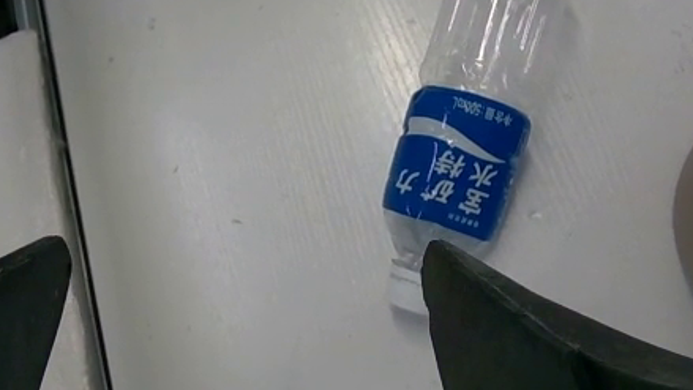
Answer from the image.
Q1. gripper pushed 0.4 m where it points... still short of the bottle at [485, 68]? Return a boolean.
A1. false

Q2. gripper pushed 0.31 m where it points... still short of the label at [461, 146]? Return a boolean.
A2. false

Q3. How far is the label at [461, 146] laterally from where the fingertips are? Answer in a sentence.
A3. The TCP must translate sideways to align with the label at [461, 146], by 10.0 cm right.

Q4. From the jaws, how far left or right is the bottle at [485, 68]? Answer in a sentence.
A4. To line the gripper up with the bottle at [485, 68], it needs to move 11.7 cm right.

